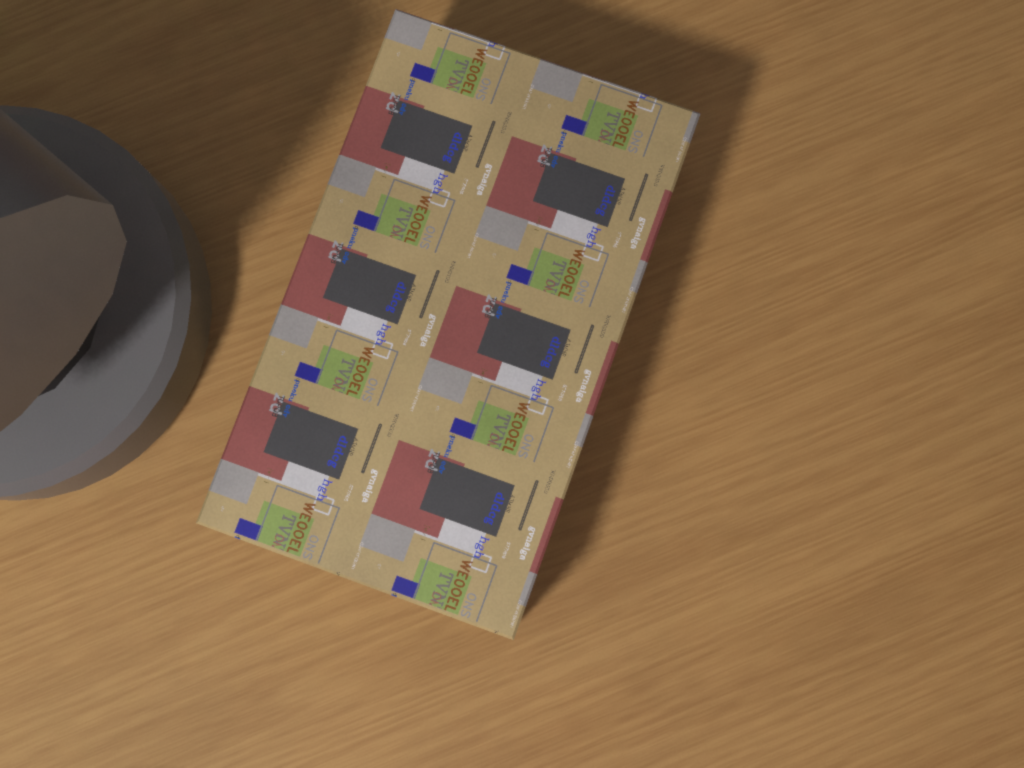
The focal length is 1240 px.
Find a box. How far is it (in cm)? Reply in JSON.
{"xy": [451, 323], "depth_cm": 37.8}
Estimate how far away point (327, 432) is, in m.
0.374
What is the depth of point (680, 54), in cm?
44.6
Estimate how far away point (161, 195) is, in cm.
40.9
